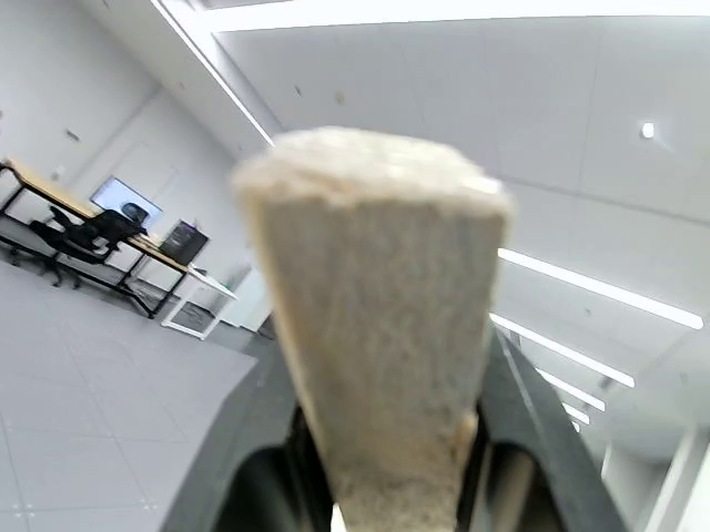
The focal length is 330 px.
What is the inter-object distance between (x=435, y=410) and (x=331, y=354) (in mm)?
20

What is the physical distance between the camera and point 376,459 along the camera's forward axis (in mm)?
60

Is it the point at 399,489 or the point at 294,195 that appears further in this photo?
the point at 399,489

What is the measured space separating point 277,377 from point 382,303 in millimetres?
27

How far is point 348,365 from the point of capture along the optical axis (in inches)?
2.06

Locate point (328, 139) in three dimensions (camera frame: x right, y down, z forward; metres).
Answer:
(-0.007, -0.024, 0.056)

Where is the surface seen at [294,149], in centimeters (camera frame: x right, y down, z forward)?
(-1.1, -2.0, 5.1)

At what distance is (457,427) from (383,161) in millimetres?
45

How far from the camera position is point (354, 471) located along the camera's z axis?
6.2 centimetres

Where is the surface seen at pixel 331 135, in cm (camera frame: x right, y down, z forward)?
(-0.7, -2.5, 5.8)

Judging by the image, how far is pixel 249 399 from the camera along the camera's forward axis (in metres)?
0.060

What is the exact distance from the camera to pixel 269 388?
61mm

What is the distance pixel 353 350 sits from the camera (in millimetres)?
52

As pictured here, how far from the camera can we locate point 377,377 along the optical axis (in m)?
0.053

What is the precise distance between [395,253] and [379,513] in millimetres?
55

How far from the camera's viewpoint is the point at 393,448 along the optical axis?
2.31 inches

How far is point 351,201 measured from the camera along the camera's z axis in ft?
0.144
